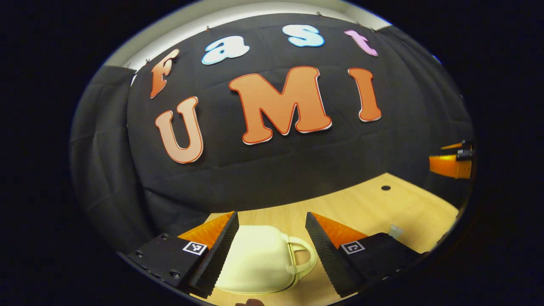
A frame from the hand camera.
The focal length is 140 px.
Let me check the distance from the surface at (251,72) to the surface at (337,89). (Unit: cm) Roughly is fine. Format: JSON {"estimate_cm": 40}
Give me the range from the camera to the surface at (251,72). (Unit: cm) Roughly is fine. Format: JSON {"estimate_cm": 47}
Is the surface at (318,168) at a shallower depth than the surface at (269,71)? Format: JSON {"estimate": false}
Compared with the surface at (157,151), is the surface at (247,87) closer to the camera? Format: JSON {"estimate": true}
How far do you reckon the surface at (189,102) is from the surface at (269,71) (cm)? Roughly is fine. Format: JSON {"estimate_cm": 39}
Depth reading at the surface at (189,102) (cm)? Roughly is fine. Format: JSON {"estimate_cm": 50}
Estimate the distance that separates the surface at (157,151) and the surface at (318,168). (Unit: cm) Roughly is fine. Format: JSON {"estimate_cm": 89}
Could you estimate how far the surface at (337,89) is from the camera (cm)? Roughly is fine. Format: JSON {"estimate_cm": 52}
